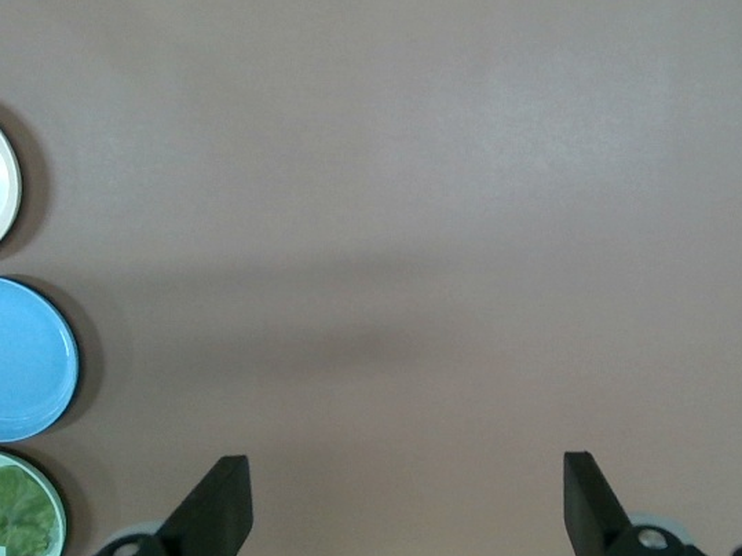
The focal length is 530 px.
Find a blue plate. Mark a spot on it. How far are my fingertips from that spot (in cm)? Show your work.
Where the fingertips would meet: at (408, 458), depth ~ 16.4 cm
Blue plate: at (37, 346), depth ~ 62.1 cm
Forward = object depth - fingertip depth = 62.1 - 16.4 = 45.7 cm
Right of the fingertips ~ -46.7 cm
Down from the fingertips ~ 3.6 cm
Distance = sqrt(forward**2 + right**2 + down**2) = sqrt(45.7**2 + (-46.7)**2 + 3.6**2) = 65.4 cm
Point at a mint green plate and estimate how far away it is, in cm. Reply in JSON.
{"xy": [32, 509], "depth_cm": 63.8}
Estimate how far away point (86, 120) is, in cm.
59.5
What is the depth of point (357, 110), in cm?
59.0
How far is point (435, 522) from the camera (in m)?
0.652
